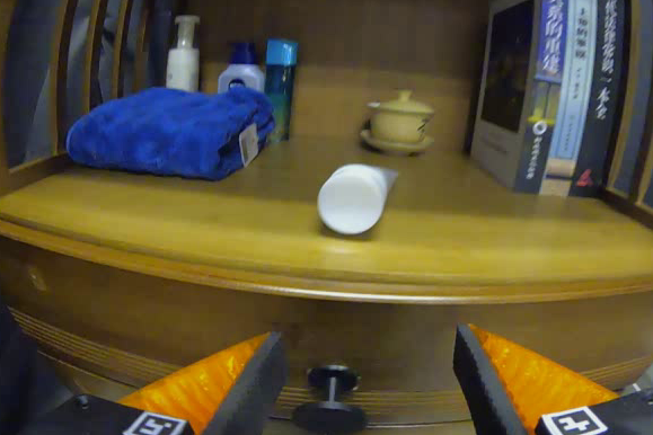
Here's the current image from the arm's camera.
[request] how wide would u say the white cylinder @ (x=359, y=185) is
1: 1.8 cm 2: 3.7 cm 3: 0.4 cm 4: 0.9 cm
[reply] 2
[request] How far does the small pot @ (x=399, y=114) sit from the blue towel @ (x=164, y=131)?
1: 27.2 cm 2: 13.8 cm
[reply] 1
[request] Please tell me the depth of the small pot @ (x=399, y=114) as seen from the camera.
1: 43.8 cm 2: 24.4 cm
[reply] 1
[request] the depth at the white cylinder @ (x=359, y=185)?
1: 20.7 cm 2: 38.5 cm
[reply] 1
